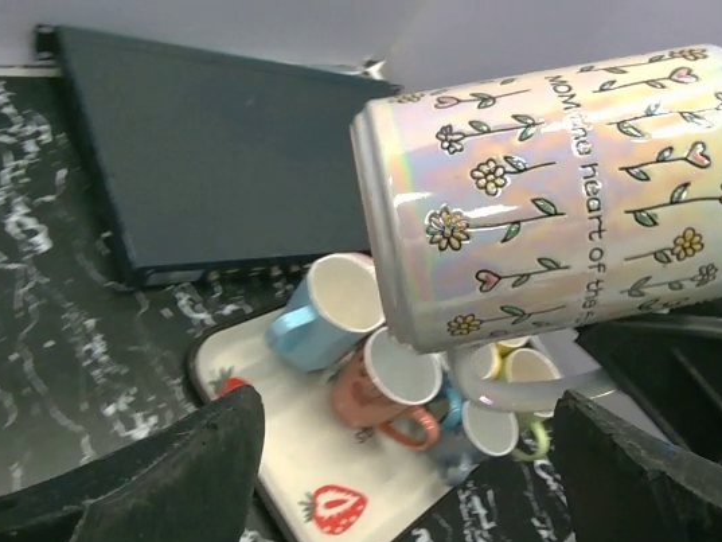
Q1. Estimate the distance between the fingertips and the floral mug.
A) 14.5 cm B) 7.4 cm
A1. B) 7.4 cm

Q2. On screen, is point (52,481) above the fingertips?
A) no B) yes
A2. A) no

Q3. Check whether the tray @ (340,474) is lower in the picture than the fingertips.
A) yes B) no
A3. A) yes

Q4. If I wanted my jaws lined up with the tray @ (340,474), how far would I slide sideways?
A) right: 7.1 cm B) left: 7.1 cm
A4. B) left: 7.1 cm

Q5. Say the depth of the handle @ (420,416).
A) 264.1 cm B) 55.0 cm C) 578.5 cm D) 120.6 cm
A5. B) 55.0 cm

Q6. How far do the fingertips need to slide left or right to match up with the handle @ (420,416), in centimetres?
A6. right: 0.6 cm

